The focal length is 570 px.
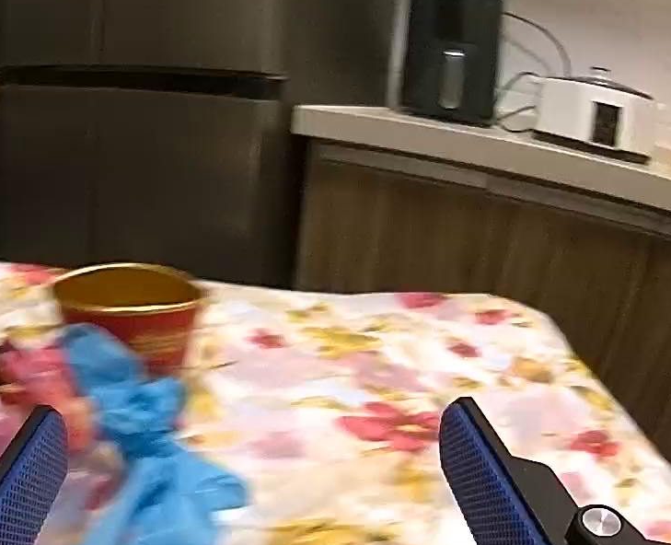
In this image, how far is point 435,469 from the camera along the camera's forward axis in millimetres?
298

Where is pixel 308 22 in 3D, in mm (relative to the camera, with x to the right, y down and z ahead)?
(-37, -437, 916)

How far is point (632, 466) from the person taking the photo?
0.336m

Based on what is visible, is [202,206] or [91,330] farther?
[202,206]

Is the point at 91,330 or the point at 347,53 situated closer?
the point at 91,330

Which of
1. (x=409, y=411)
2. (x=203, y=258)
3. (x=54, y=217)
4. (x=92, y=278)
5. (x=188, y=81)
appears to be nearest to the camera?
(x=92, y=278)

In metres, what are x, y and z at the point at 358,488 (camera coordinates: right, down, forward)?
(0.014, 0.110, 0.272)

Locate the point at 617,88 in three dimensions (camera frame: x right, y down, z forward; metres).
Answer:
(0.571, -0.355, 0.974)

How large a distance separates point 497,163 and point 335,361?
1.832 feet

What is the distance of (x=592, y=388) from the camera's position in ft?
1.423

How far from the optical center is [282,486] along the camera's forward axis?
266 millimetres

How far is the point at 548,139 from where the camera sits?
107.4cm

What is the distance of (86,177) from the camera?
3.284 ft

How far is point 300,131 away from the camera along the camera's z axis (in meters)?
0.940

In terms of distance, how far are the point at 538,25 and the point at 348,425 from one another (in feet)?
4.112

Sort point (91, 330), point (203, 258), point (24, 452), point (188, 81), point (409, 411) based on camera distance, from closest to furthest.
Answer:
point (24, 452) → point (91, 330) → point (409, 411) → point (188, 81) → point (203, 258)

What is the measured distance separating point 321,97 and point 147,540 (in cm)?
94.3

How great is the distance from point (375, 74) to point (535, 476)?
1298mm

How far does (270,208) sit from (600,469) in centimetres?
71.1

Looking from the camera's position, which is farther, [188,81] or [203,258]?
[203,258]

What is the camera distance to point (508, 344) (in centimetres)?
50.5

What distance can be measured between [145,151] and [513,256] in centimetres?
65.0

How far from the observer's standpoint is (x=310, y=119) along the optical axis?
0.934 meters
